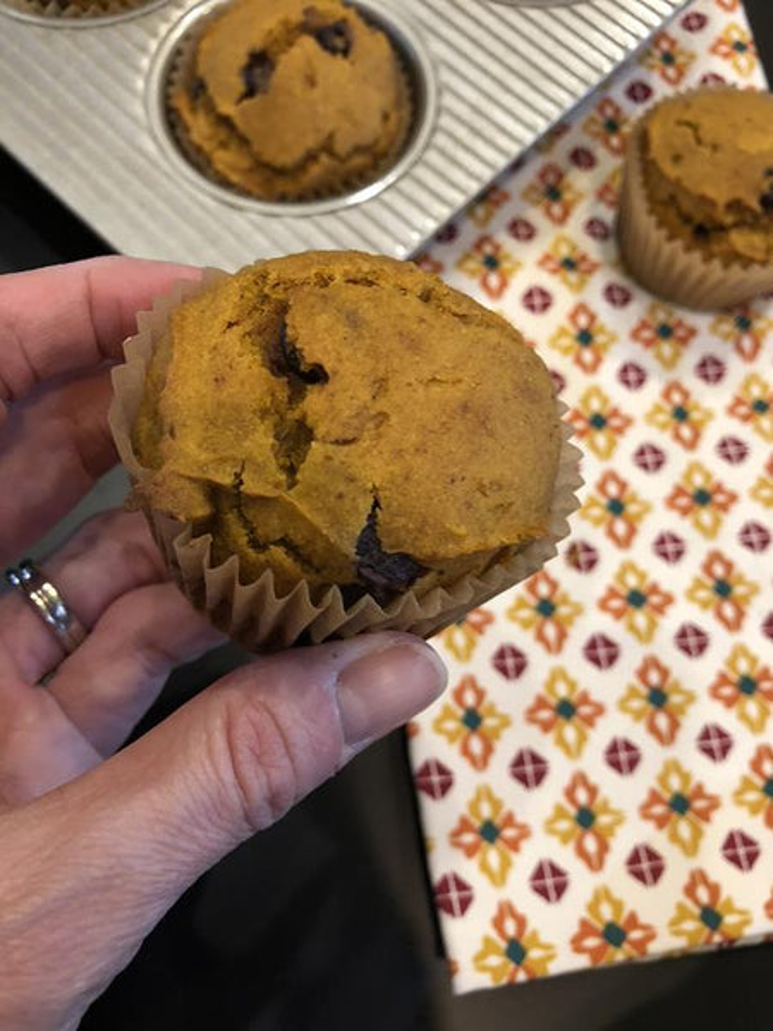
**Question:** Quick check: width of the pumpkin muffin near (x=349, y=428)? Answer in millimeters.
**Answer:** 63 millimeters.

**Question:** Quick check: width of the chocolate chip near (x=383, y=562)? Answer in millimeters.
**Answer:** 9 millimeters.

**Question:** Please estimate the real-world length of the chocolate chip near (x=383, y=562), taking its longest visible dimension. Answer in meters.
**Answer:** 0.014 meters.

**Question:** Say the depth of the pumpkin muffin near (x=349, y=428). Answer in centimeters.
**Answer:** 21.5 centimeters.

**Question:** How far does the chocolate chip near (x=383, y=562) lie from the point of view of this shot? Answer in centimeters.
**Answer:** 22.0 centimeters.

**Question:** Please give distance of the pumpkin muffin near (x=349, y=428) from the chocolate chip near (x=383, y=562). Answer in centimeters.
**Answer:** 2.1 centimeters.

